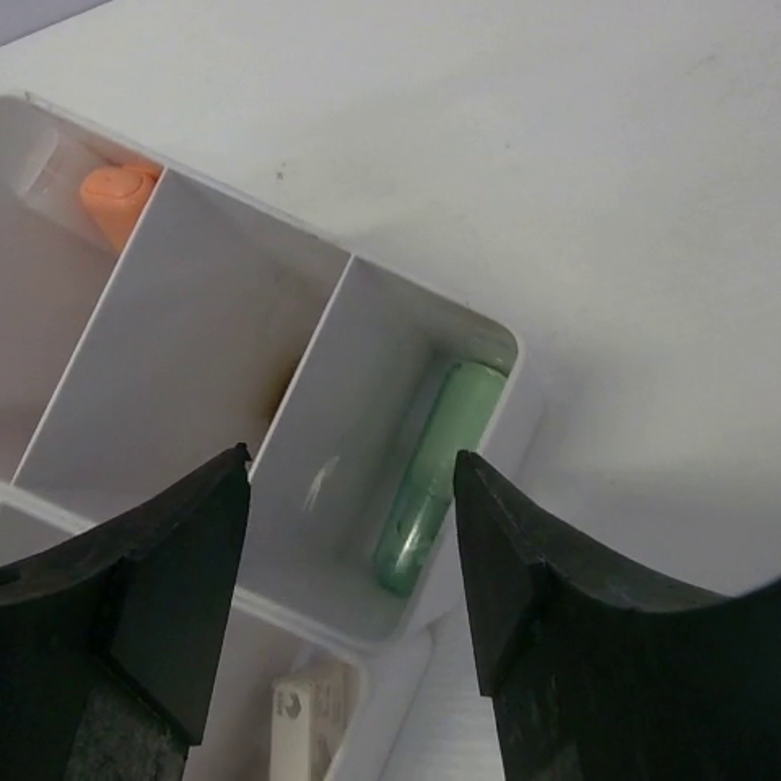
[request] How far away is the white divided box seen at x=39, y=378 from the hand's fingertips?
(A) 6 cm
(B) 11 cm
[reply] (B)
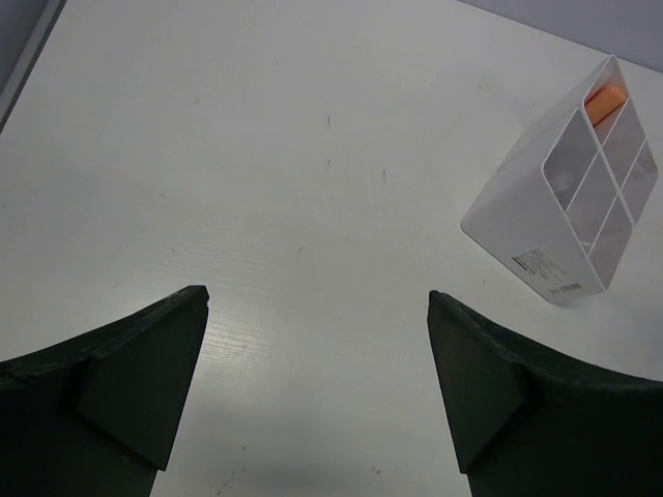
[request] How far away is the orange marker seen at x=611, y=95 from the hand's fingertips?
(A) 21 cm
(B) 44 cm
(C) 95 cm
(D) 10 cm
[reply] (B)
